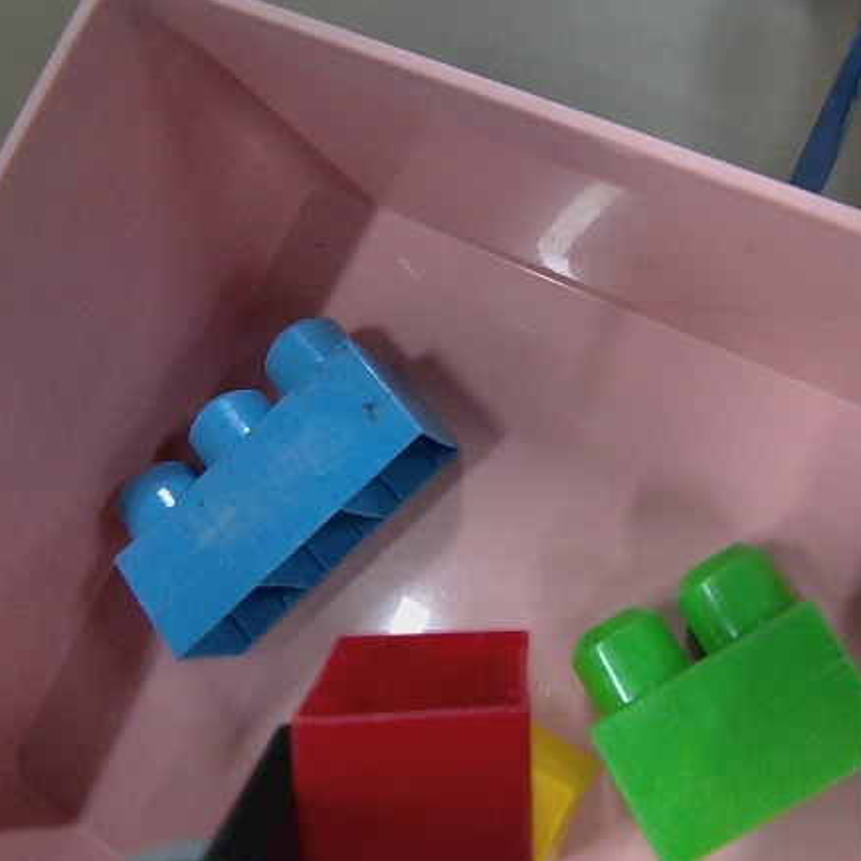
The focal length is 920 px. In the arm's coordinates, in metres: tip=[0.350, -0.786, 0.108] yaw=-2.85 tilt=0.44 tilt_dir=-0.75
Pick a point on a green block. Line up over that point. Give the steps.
Green block: pixel (721, 743)
Where the gripper would land: (592, 743)
Offset right in the picture ≈ 0.019 m
Offset up in the picture ≈ -0.006 m
Picture right, in the arm's axes = (cos(yaw), sin(yaw)) = (cos(-2.85), sin(-2.85)) = (-0.958, -0.287)
Picture up, in the arm's axes = (-sin(yaw), cos(yaw)) = (0.287, -0.958)
Move = offset right × picture right + offset up × picture up = 0.019 × (-0.958, -0.287) + (-0.006) × (0.287, -0.958) = (-0.020, 0.000) m
Target = tip + move = (0.350, -0.786) + (-0.020, 0.000) = (0.330, -0.786) m
Distance to move = √((-0.020)² + 0.000²) = 0.02000 m
Lined up before the move (within 0.02 m)? 0.02000 ≥ 0.02, so no
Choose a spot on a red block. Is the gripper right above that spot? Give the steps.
Red block: pixel (412, 723)
Where the gripper would land: (592, 743)
Offset right in the picture ≈ -0.017 m
Offset up in the picture ≈ 0.006 m
Picture right, in the arm's axes = (cos(yaw), sin(yaw)) = (cos(-2.85), sin(-2.85)) = (-0.958, -0.287)
Picture up, in the arm's axes = (-sin(yaw), cos(yaw)) = (0.287, -0.958)
Move = offset right × picture right + offset up × picture up = -0.017 × (-0.958, -0.287) + 0.006 × (0.287, -0.958) = (0.018, -0.001) m
Target = tip + move = (0.350, -0.786) + (0.018, -0.001) = (0.368, -0.787) m
Distance to move = √(0.018² + (-0.001)²) = 0.018 m
Lined up (within 0.02 m)? 0.018 < 0.02, so yes
